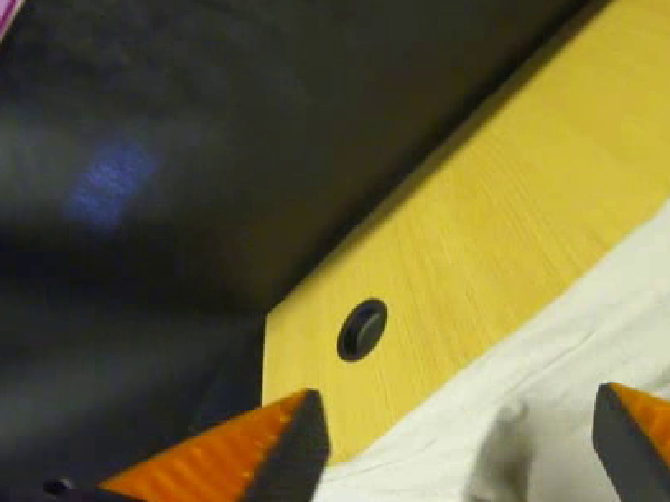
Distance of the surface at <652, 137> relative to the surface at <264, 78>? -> About 256 millimetres.
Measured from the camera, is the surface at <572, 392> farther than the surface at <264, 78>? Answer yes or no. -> No.
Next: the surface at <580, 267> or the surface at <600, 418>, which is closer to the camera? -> The surface at <600, 418>.
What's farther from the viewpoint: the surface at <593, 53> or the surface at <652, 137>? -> The surface at <593, 53>.
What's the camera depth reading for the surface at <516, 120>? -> About 354 millimetres.
